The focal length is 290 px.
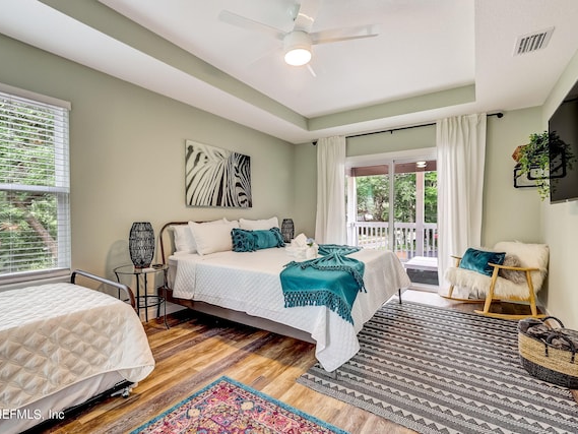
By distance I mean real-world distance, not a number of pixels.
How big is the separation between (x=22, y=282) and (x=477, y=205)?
5035 mm

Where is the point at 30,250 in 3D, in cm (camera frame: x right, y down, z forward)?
(-213, 28, 232)

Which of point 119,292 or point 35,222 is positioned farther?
point 119,292

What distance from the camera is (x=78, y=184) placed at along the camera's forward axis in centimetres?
260

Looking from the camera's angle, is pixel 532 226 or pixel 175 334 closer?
pixel 175 334

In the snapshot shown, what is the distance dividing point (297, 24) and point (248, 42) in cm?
67

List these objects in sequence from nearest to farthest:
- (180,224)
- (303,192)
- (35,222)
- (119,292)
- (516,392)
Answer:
(516,392) < (35,222) < (119,292) < (180,224) < (303,192)

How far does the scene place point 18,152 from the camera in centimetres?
225

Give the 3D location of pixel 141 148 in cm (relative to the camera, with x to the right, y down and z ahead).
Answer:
(-162, -75, 314)

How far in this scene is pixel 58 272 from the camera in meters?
2.44

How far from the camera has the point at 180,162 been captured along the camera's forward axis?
11.7ft

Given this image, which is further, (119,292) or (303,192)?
(303,192)

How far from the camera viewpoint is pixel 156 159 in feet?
10.8

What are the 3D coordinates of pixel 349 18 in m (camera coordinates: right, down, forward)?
(0.49, -1.61, 2.41)

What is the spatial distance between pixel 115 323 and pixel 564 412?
9.03 feet

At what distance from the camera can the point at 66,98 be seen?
251 cm

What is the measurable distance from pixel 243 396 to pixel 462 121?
431 cm

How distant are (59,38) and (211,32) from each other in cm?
117

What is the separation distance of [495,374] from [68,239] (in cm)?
360

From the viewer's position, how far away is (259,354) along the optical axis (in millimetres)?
2458

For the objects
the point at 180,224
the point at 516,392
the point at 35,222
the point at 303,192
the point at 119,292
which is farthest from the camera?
the point at 303,192

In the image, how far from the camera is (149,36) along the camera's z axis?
2464 millimetres

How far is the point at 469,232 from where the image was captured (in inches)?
161
